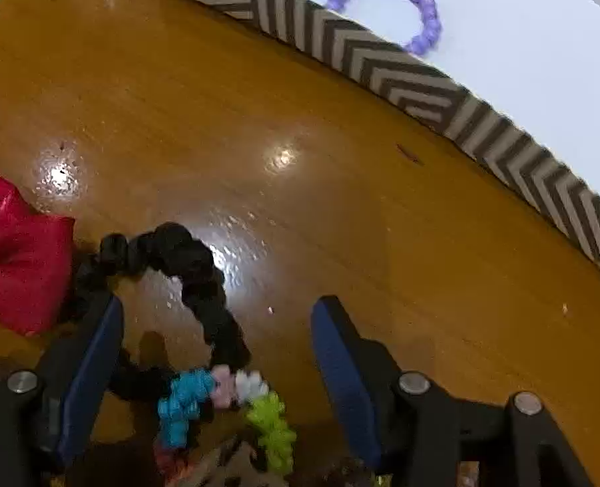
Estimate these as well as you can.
the surface at column 339, row 350 / the striped box at column 365, row 48 distance: 119 mm
the surface at column 455, row 311 / the black scrunchie at column 180, row 254 distance: 108 mm
the surface at column 287, row 384 / the surface at column 427, row 245 distance: 76 mm
the surface at column 23, row 277 / the surface at column 15, row 352 distance: 39 mm
the surface at column 15, row 352 depth: 134 mm
nearest to cam (the surface at column 339, row 350|the black scrunchie at column 180, row 254): the surface at column 339, row 350
